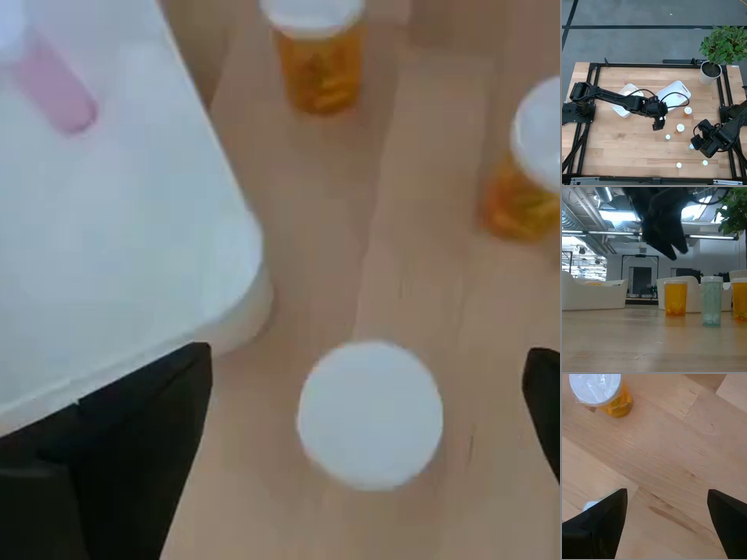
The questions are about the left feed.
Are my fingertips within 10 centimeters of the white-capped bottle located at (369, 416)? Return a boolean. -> true
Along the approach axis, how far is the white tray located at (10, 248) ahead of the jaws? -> 13.7 centimeters
